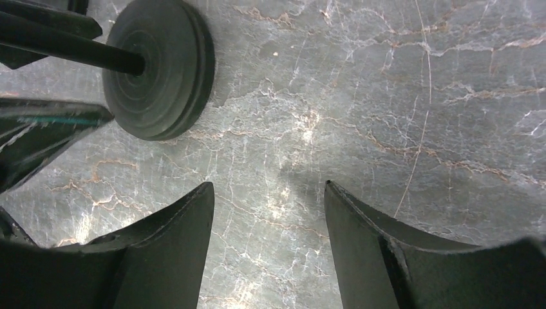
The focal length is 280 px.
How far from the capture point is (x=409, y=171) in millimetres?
147

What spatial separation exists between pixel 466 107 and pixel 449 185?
3.9 centimetres

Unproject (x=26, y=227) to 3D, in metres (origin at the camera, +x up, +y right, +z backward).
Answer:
(-0.094, -0.320, -0.359)

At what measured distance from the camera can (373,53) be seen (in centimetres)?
15.2

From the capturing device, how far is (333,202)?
4.93 inches

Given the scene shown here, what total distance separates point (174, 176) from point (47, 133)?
92 mm

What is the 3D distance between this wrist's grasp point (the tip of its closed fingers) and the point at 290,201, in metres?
0.036

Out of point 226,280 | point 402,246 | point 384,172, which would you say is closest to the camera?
point 402,246

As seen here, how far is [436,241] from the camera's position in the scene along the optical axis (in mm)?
71

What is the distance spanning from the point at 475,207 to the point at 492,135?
35 mm

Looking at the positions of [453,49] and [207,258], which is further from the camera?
[207,258]

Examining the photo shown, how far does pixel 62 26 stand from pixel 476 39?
0.844 feet

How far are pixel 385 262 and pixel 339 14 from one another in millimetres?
141

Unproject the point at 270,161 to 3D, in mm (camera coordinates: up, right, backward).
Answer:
(-4, -1, -185)

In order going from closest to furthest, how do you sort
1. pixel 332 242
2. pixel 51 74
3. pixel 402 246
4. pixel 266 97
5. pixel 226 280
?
pixel 402 246, pixel 332 242, pixel 266 97, pixel 226 280, pixel 51 74

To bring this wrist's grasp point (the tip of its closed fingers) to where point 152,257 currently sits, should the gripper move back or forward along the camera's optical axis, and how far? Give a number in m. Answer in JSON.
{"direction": "back", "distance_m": 0.078}

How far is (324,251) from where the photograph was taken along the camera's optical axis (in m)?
0.171

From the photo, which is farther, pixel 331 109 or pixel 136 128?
pixel 136 128

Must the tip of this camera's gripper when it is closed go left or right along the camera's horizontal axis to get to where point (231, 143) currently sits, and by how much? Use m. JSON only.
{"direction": "left", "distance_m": 0.027}

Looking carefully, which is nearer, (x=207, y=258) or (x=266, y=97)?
(x=266, y=97)

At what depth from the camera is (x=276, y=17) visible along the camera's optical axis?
179mm

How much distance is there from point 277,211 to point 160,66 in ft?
0.438

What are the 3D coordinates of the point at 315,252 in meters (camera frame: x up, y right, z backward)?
(-0.061, 0.028, -0.174)

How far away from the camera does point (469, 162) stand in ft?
0.442

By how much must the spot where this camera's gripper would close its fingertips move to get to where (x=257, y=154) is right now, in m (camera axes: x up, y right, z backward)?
(0.018, -0.008, -0.040)

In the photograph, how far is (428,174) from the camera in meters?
0.143

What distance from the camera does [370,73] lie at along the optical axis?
0.154 meters
